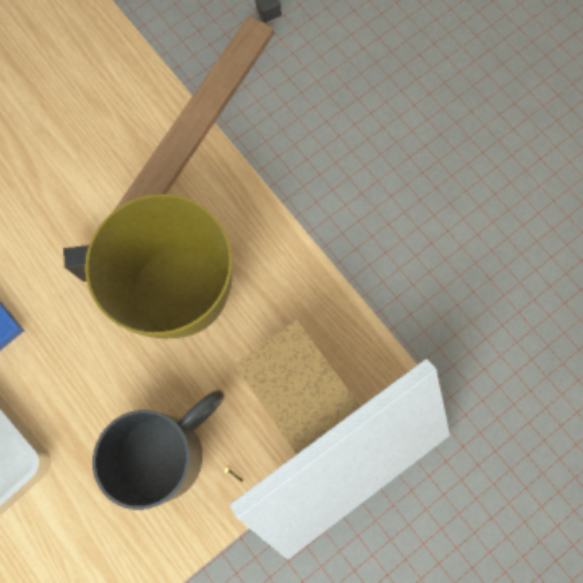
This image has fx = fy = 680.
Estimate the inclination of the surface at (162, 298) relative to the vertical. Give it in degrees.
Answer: 90°
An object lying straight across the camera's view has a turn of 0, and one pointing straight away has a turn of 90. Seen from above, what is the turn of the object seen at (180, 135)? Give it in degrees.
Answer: 59°
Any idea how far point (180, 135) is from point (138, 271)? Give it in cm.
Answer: 13.9 centimeters
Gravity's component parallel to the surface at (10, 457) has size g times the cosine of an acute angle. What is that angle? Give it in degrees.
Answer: 90°
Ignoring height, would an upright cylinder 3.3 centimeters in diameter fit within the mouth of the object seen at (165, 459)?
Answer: Yes
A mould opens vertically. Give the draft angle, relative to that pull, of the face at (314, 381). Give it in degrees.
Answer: 90°
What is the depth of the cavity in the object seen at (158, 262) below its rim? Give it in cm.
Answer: 9.4 centimeters
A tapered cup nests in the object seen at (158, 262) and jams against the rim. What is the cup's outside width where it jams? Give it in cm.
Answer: 11.1 centimeters
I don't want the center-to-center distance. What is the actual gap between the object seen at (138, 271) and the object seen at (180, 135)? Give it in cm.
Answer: 2.3 centimeters
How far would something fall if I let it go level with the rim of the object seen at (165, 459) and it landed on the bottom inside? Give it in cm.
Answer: 6.7 centimeters
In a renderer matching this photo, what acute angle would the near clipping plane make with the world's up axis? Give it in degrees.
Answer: 77°
